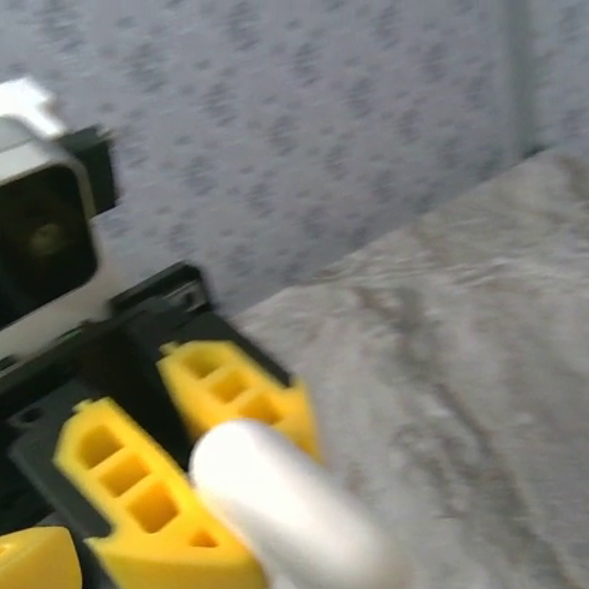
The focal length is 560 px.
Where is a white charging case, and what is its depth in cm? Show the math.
Pixel: (339, 572)
Edge pixels: (261, 560), (340, 487)
Apparent size = sqrt((340 - 261)**2 + (560 - 487)**2) = 108 px
Actual size ~ 2.4 cm
Depth = focal length * actual size / apparent size = 560 * 2.4 / 108 = 12.4 cm
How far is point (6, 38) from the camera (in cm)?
53.2
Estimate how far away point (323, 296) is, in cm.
69.3
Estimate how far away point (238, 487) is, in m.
0.124
